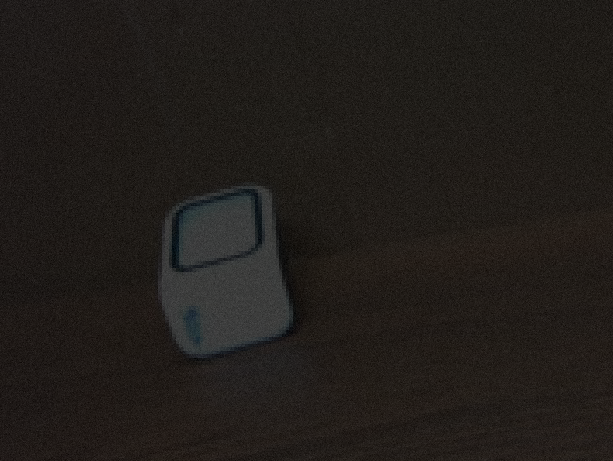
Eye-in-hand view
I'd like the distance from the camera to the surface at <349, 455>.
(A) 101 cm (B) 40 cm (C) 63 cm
(B)

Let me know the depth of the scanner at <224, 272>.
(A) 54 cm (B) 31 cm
(A)

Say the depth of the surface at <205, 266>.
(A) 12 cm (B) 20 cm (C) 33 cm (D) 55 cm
(D)

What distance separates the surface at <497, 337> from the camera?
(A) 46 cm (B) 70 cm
(A)

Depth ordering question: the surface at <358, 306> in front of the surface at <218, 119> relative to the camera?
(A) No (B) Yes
(B)

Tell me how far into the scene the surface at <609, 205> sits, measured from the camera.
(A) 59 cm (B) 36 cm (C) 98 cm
(A)

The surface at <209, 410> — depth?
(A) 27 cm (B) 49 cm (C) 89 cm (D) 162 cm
(B)

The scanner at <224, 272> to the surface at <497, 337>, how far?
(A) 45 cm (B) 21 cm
(B)

